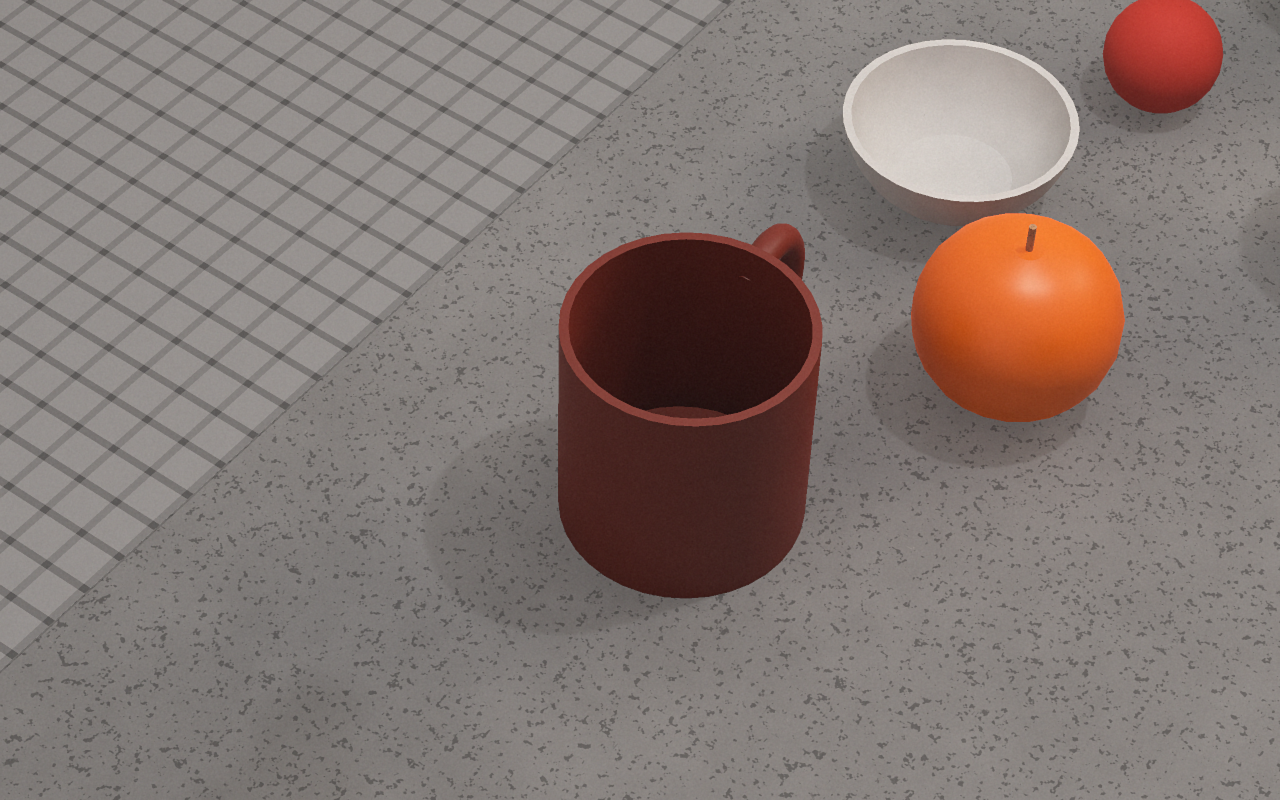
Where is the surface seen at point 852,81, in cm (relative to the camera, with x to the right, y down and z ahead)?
(7.5, -11.2, 102.7)

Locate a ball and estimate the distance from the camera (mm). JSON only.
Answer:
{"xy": [1163, 54], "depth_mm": 1034}

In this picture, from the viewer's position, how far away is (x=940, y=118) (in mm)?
1051

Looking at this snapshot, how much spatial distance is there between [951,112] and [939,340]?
145 mm

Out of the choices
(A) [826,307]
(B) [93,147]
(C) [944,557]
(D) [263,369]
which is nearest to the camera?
(C) [944,557]

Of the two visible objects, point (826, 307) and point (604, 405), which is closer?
point (604, 405)

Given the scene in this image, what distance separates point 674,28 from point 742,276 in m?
1.238

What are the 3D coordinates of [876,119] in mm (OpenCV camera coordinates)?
(84, -100, 1039)

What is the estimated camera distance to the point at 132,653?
89.5cm

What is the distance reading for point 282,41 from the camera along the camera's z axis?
2105 millimetres

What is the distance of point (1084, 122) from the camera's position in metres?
1.062

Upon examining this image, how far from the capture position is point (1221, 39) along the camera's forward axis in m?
1.050

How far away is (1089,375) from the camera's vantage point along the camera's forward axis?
3.060 feet

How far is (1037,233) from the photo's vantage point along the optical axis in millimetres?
935

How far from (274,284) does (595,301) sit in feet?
3.505

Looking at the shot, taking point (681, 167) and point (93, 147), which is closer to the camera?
point (681, 167)

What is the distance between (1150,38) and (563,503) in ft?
0.933

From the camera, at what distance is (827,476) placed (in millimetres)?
948
